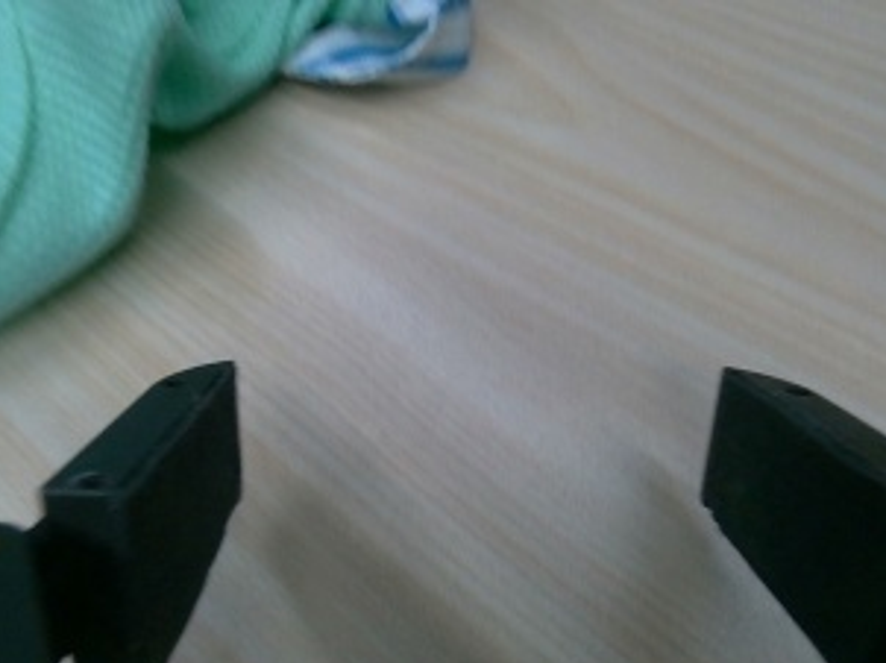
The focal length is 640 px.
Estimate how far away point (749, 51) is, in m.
0.16
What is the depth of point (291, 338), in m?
0.13
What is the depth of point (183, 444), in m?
0.07
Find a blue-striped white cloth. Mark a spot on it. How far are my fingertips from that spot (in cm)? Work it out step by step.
Where the fingertips would meet: pixel (460, 388), depth ≈ 11.2 cm
Blue-striped white cloth: pixel (412, 51), depth ≈ 15.0 cm
Forward = object depth - fingertip depth = 15.0 - 11.2 = 3.8 cm
Right of the fingertips ≈ -0.8 cm
Down from the fingertips ≈ -7.7 cm
Distance = √(forward² + right² + down²) = √(3.8² + (-0.8)² + (-7.7)²) = 8.6 cm
